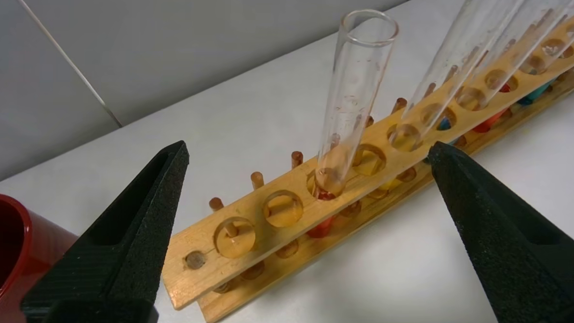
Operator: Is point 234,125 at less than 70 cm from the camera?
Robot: Yes.
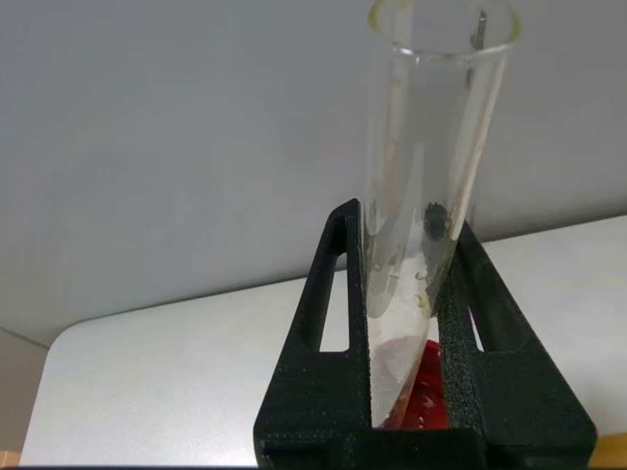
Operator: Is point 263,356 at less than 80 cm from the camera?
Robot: Yes.
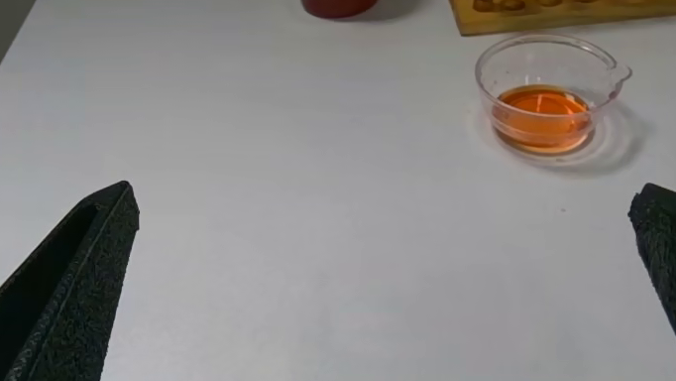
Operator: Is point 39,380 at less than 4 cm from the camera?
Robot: No.
